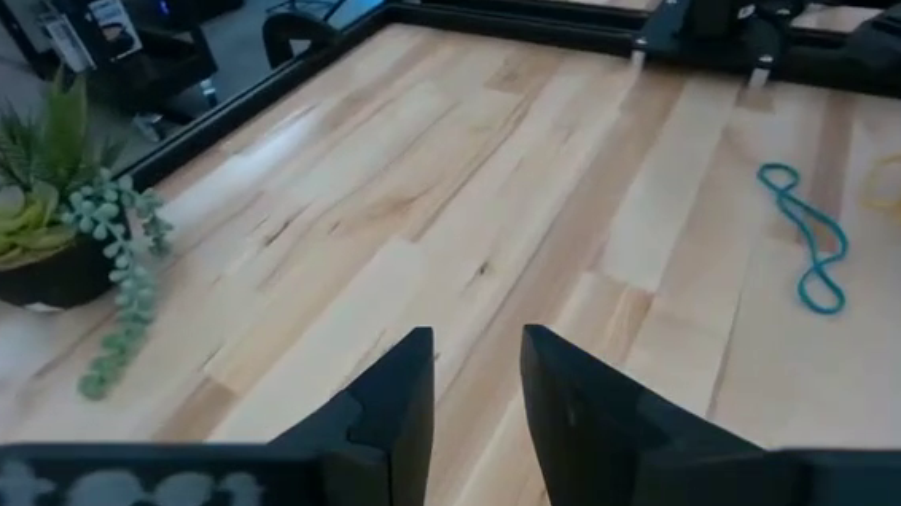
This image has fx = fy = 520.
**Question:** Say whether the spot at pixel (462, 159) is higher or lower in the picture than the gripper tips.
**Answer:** higher

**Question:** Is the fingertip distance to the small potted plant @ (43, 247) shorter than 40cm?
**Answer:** yes

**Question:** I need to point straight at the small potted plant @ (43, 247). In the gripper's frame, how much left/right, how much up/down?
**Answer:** 24.3cm left; 4.1cm down

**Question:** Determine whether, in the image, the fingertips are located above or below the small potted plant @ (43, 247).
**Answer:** below

